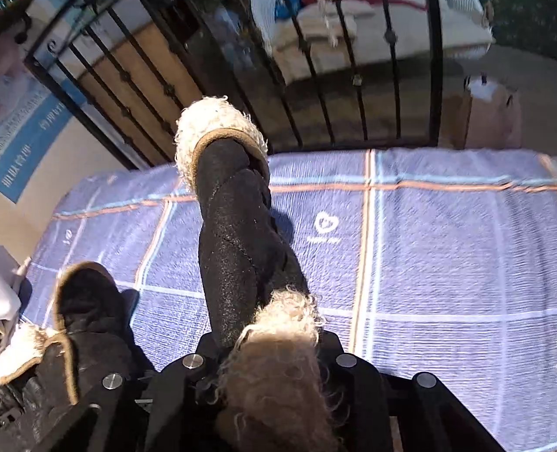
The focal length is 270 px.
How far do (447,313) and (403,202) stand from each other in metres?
0.123

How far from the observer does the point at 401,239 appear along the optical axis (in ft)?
0.785

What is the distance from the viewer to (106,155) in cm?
102.2

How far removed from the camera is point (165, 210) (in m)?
0.378

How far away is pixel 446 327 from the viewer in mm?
184

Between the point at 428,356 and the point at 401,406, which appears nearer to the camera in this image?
the point at 401,406

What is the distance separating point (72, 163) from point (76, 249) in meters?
0.677

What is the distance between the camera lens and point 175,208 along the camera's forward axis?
372mm

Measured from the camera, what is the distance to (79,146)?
0.878 metres

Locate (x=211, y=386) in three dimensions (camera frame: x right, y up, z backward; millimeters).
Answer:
(-21, -50, -71)

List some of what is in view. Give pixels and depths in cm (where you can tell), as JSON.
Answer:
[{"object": "jacket", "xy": [237, 229]}, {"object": "sheet", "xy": [464, 263], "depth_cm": 20.6}, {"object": "cardboard box", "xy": [481, 116]}, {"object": "black iron bedstead", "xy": [312, 68]}, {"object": "fur cuff", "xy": [221, 129], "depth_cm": 17.6}]

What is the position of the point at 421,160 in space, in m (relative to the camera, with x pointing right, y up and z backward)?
(0.173, 0.081, -0.283)

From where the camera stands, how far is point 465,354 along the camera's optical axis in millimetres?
166

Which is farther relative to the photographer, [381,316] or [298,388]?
[381,316]

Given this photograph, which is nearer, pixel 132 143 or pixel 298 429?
pixel 298 429

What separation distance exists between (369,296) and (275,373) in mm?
174

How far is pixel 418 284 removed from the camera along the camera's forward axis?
8.36 inches

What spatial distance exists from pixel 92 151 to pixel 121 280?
3.149 ft
